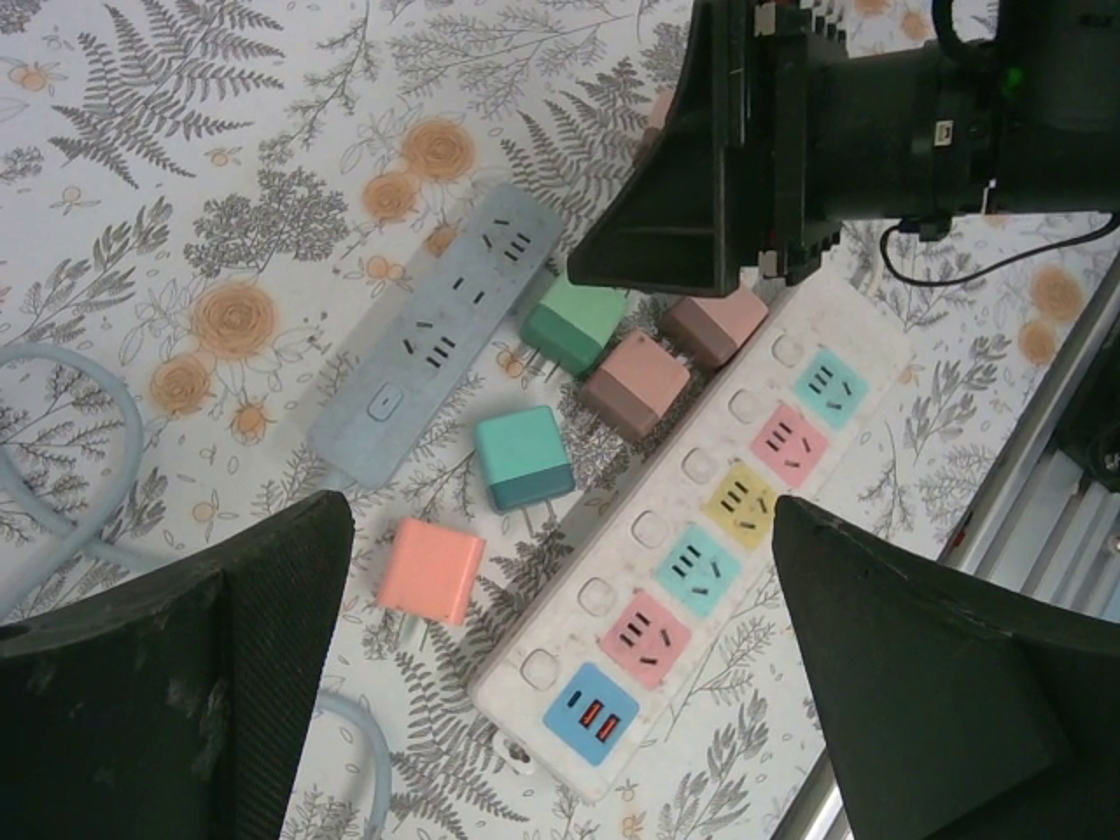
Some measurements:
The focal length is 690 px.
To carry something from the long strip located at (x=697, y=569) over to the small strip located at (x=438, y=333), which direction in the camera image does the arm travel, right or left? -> Left.
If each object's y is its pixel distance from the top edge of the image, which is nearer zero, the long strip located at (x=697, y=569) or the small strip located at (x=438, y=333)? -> The small strip.
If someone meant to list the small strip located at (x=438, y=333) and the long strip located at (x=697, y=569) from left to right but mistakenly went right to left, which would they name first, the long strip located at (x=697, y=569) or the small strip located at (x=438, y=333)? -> The long strip.
